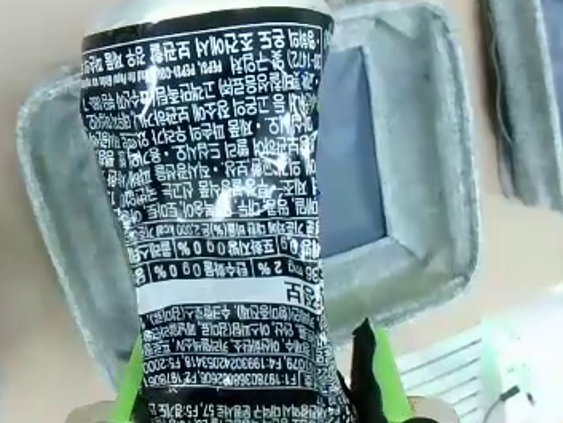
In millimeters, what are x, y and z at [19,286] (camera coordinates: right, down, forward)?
(-186, 54, 384)

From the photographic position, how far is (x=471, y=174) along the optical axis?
0.40 meters

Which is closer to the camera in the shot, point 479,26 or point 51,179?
point 51,179

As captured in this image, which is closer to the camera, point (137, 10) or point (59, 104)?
point (137, 10)

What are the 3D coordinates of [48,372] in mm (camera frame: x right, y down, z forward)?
(-177, 125, 408)

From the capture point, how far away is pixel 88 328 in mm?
326

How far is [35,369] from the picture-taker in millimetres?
404

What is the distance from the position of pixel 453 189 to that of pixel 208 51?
1.143 feet

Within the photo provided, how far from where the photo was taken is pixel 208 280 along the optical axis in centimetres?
10.4

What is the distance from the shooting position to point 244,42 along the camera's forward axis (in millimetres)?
98

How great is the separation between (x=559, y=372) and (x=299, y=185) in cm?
71.1

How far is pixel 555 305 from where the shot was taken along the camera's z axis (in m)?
0.75

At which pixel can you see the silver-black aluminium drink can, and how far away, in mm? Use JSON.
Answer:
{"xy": [219, 221], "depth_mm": 102}

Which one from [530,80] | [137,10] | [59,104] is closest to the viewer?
[137,10]

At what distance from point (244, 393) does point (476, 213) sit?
1.099ft

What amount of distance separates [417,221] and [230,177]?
14.91 inches

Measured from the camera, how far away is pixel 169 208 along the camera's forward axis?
102 millimetres

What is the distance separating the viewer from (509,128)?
1.523 ft
